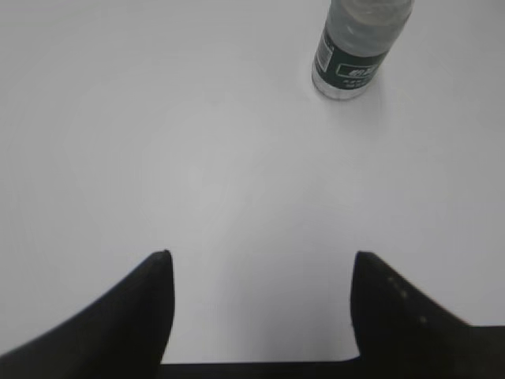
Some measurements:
The bottle: lateral and vertical shift needed to align the TCP? In millimetres, please. Number only. Positive means right and down.
Answer:
(75, -72)
Along the approach direction, how far must the gripper still advance to reach the bottle? In millimetres, please. Number only.
Answer:
203
